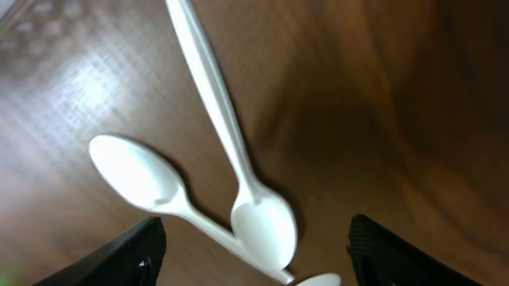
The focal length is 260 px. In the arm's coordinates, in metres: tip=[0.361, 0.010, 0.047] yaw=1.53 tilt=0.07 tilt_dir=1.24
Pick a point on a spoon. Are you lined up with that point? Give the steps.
Spoon: at (137, 171)
Going straight down, the gripper lands at: (245, 157)
Gap right in the image ≈ -0.065 m
Gap up in the image ≈ -0.010 m
Image right, in the arm's axes = (cos(yaw), sin(yaw)) = (cos(1.53), sin(1.53)) = (0.041, 0.999)
Image up, in the arm's axes = (-sin(yaw), cos(yaw)) = (-0.999, 0.041)
Move = gap right × image right + gap up × image up = -0.065 × (0.041, 0.999) + (-0.010) × (-0.999, 0.041) = (0.007, -0.065) m
Goal = tip + move = (0.361, 0.010) + (0.007, -0.065) = (0.368, -0.055) m
Distance to move = √(0.007² + (-0.065)²) = 0.065 m
Lined up (within 0.02 m)? 0.065 ≥ 0.02, so no
